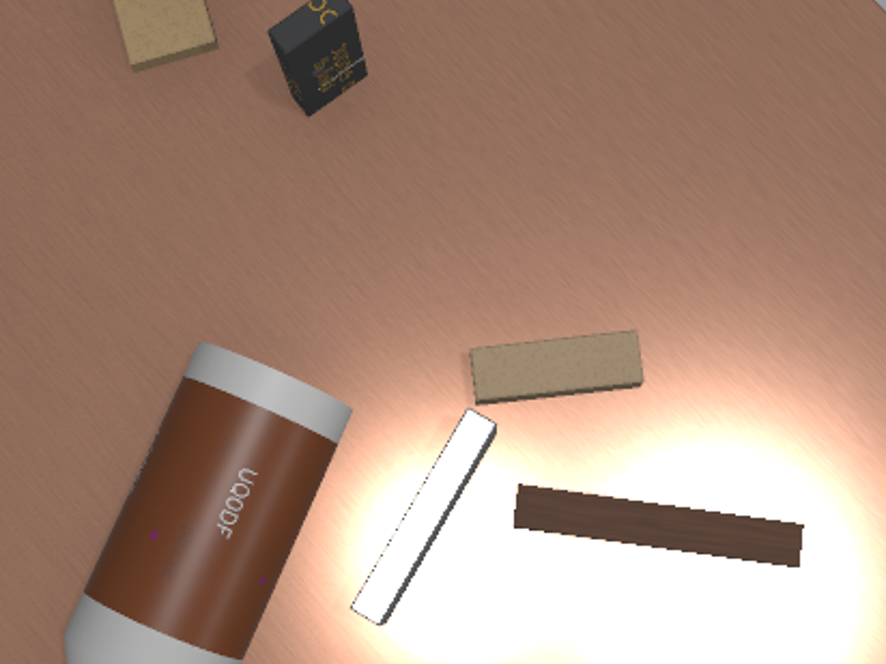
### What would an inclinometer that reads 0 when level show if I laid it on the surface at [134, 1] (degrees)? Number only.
0

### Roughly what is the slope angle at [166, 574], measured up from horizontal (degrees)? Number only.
2

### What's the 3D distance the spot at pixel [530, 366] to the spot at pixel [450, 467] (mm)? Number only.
61

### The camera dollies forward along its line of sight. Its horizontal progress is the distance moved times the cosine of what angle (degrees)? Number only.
81

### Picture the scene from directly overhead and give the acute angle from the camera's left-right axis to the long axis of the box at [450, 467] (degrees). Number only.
60

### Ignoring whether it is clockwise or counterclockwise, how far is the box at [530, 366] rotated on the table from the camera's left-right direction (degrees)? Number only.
6

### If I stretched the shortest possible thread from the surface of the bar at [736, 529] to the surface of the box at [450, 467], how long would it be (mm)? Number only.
18

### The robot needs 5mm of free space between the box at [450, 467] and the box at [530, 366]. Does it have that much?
yes

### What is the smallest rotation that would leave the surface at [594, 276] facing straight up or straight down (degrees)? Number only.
0

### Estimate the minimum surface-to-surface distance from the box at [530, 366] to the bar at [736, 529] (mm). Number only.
35

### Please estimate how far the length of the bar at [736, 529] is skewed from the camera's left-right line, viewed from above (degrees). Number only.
8

